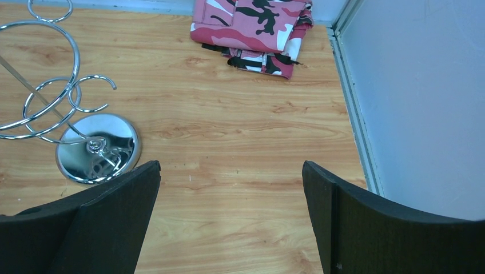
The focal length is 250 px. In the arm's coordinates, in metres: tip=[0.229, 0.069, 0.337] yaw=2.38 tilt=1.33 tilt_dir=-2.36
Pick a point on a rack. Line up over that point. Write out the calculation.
Rack: pixel (98, 150)
Spot straight below the gripper: (218, 227)
Gap right in the picture ≈ -0.221 m
Gap up in the picture ≈ 0.122 m
Picture right, in the arm's axes = (cos(yaw), sin(yaw)) = (cos(2.38), sin(2.38)) = (-0.724, 0.690)
Picture up, in the arm's axes = (-sin(yaw), cos(yaw)) = (-0.690, -0.724)
Move = gap right × picture right + gap up × picture up = -0.221 × (-0.724, 0.690) + 0.122 × (-0.690, -0.724) = (0.076, -0.241) m
Target = tip + move = (0.229, 0.069) + (0.076, -0.241) = (0.305, -0.172) m
Distance to move = √(0.076² + (-0.241)²) = 0.253 m
Already lined up (within 0.02 m)? 0.253 ≥ 0.02, so no
